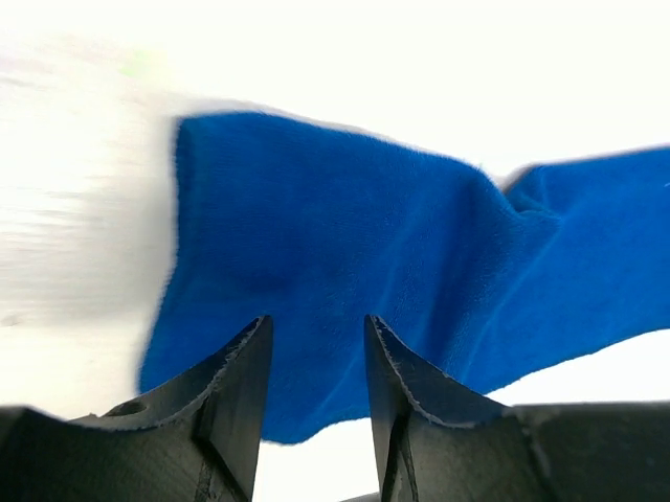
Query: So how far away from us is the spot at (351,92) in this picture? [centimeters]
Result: 15.5 cm
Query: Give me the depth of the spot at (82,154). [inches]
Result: 5.1 in
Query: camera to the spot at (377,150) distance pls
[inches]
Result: 6.4 in
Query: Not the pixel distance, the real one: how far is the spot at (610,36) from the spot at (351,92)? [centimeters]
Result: 13.4 cm
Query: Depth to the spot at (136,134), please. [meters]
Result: 0.134 m
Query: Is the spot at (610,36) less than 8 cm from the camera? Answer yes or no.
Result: No
